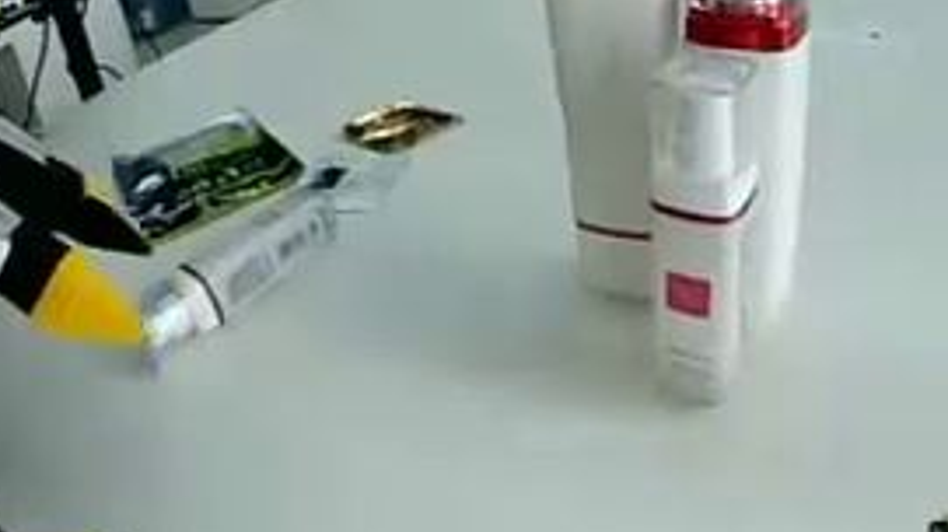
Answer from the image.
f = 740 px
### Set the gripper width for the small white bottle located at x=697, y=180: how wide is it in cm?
Roughly 2.8 centimetres

